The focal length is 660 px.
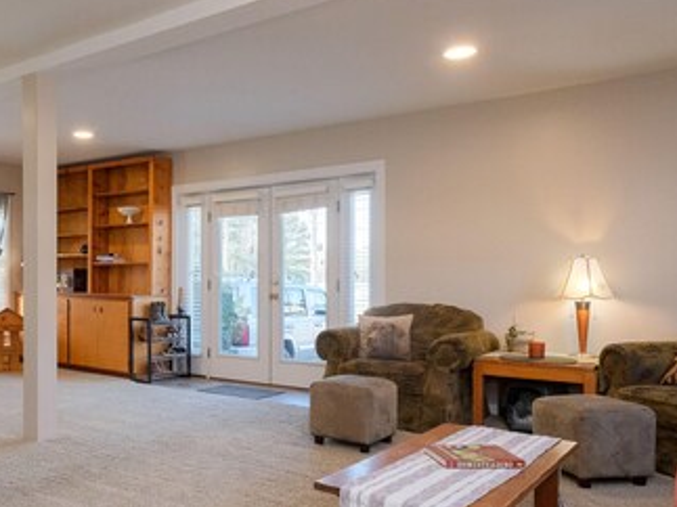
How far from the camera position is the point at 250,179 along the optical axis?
22.9ft

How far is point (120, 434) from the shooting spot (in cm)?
436

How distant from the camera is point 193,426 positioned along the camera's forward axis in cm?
473

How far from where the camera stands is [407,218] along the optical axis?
6.15m

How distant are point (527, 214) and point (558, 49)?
142cm

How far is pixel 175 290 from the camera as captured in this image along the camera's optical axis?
7455 millimetres

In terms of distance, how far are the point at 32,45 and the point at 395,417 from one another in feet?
11.1

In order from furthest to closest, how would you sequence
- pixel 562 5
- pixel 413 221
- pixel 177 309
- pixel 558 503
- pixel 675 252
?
pixel 177 309 → pixel 413 221 → pixel 675 252 → pixel 562 5 → pixel 558 503

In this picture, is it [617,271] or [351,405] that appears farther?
[617,271]

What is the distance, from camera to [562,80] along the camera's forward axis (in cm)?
535

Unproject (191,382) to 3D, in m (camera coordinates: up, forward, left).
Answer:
(-1.40, 6.97, 1.60)

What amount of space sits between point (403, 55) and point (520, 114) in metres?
1.50

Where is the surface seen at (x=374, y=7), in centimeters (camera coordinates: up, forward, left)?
(131, 376, -16)

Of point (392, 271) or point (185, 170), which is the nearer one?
point (392, 271)

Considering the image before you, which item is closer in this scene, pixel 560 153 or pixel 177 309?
pixel 560 153

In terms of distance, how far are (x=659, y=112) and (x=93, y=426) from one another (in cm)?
462

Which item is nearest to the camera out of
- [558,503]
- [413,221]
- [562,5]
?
[558,503]

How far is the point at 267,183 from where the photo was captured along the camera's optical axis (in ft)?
22.7

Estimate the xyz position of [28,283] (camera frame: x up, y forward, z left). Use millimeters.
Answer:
(-195, 4091, 2037)

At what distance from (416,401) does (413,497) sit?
109 inches

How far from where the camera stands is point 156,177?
7.42 metres

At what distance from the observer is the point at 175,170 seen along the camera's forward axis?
756 cm

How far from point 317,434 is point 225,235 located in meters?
3.38
